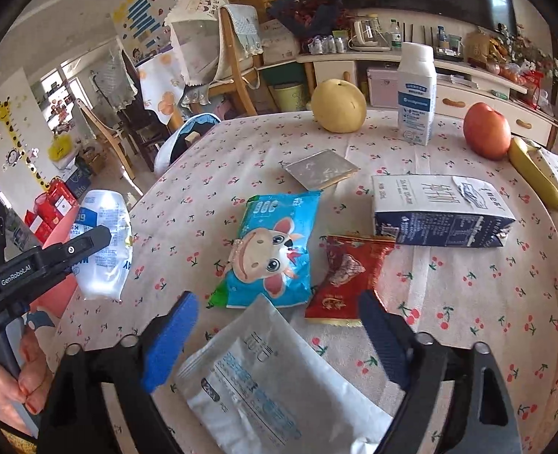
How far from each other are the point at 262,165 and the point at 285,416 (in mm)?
269

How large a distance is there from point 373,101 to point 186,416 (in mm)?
1426

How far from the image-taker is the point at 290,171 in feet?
0.794

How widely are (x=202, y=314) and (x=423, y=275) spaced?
174mm

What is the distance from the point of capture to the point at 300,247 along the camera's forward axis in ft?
0.530

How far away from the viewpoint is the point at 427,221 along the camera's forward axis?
14.0cm

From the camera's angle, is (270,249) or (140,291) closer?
(270,249)

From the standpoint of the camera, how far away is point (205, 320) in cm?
16.2

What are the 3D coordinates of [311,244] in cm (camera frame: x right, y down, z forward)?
(2.7, 1.4, 18.5)

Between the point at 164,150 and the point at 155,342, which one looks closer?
the point at 155,342

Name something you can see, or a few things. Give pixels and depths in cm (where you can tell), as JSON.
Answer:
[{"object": "white packet", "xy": [275, 390], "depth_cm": 10.3}, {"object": "red wrapper", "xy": [347, 280], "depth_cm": 13.0}, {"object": "blue cartoon wrapper", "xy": [271, 250], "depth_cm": 16.0}, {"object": "apple", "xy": [486, 131]}, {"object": "silver foil packet", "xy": [321, 169], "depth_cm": 23.7}, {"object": "white bottle", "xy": [416, 96], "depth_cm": 20.0}]

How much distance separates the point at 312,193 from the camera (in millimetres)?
208

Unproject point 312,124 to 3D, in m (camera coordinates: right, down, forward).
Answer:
(0.054, -0.164, 0.335)

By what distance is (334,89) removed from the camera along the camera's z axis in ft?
0.842

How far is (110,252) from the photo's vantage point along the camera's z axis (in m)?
0.145

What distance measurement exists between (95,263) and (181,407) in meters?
0.127

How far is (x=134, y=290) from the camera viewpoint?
0.654ft

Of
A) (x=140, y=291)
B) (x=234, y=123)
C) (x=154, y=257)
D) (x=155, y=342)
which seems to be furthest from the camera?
(x=234, y=123)
